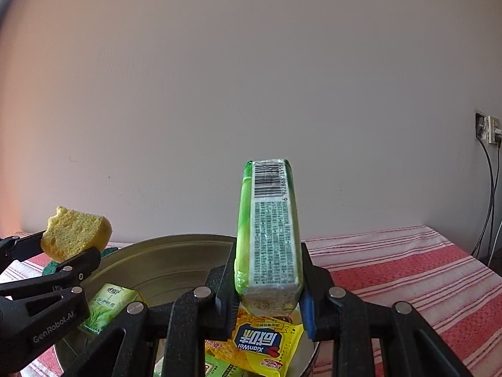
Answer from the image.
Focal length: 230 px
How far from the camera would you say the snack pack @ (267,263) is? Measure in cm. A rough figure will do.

9

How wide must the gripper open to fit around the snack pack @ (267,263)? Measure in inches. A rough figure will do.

1

